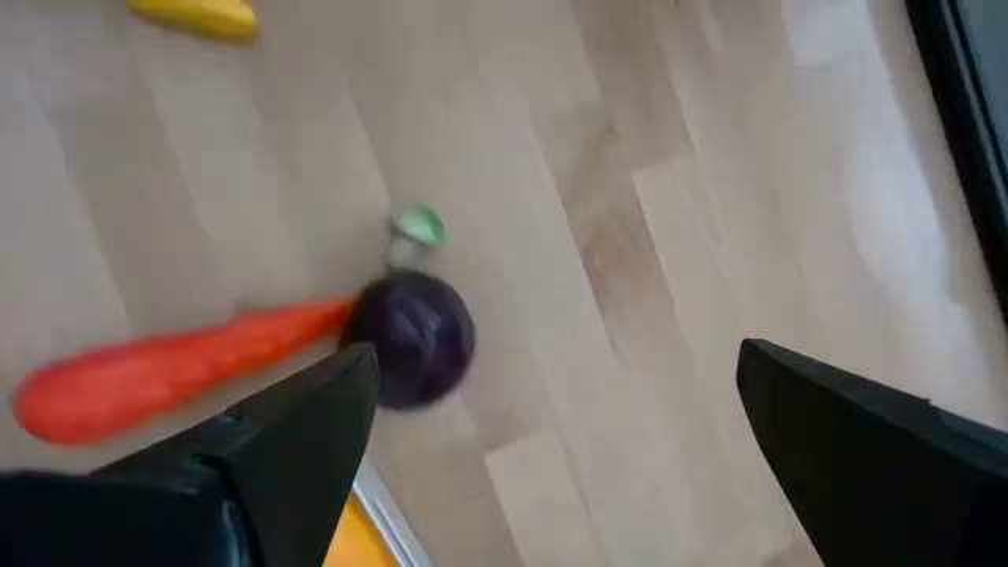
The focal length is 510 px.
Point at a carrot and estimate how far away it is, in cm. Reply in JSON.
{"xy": [166, 375], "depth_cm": 22.7}
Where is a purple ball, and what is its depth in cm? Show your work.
Location: (413, 334)
Edges: (376, 281), (447, 393)
Span in the image = sqrt((447 - 376)**2 + (393 - 281)**2) = 133 px
Real span ~ 6.3 cm
Distance from the camera = focal length * real span / span in the image = 510 * 6.3 / 133 = 24.2 cm
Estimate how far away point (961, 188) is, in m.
0.372
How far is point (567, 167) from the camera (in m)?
0.304
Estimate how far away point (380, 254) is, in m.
0.279
